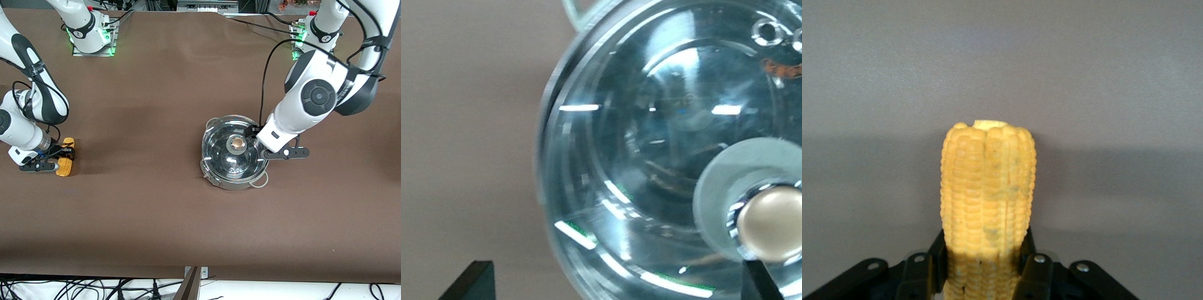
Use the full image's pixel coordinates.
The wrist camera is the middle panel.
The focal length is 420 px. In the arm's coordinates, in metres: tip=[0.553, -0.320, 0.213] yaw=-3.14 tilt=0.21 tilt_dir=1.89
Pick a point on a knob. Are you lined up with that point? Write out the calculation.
Knob: at (780, 220)
Spot straight below the gripper: (617, 111)
Offset right in the picture ~ 0.074 m
Offset up in the picture ~ 0.003 m
Picture right, in the arm's axes = (cos(yaw), sin(yaw)) = (cos(-3.14), sin(-3.14)) = (-1.000, -0.002)
Picture up, in the arm's axes = (-sin(yaw), cos(yaw)) = (0.002, -1.000)
Move = offset right * picture right + offset up * picture up = 0.074 * (-1.000, -0.002) + 0.003 * (0.002, -1.000) = (-0.074, -0.003) m
New position = tip + move = (0.553, -0.320) + (-0.074, -0.003) = (0.479, -0.323) m
Distance to move = sqrt((-0.074)**2 + (-0.003)**2) = 0.074 m
Lined up (within 0.02 m)? 0.074 >= 0.02, so no
